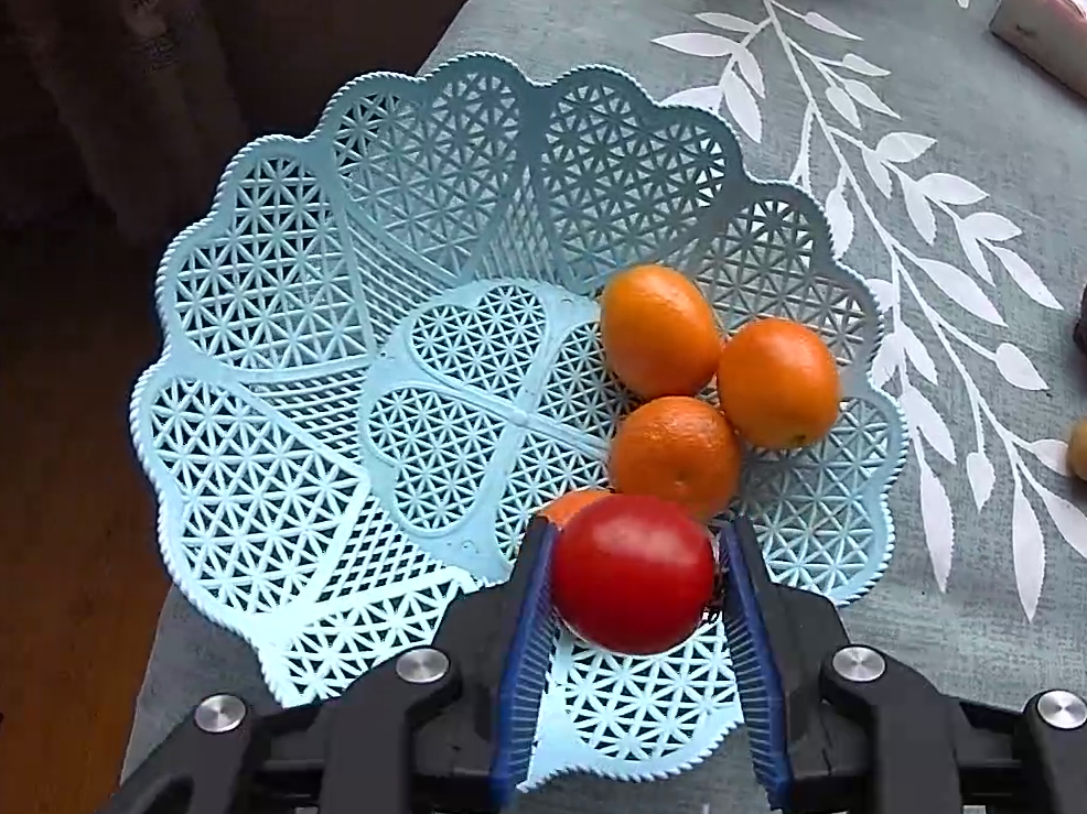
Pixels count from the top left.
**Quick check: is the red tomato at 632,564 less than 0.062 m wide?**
Yes.

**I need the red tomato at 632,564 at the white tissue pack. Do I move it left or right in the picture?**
Right.

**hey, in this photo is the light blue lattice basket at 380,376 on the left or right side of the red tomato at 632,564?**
Left.

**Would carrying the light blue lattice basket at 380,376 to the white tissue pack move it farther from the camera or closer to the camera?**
Farther.

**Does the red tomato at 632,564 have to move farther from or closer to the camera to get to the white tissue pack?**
Farther.

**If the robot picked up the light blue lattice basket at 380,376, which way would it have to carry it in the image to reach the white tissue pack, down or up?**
Up.

